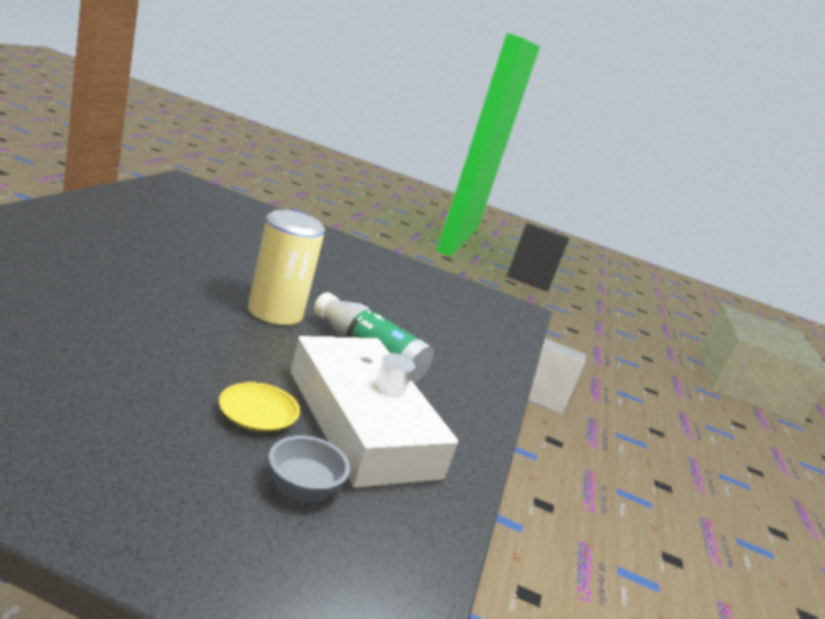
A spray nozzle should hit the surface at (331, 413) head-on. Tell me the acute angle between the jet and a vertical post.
approx. 90 degrees
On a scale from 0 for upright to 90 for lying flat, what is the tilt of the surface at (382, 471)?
approx. 0 degrees
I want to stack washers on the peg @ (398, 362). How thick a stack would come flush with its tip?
approx. 2.9 centimetres
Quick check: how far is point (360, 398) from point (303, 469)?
approx. 8.6 centimetres
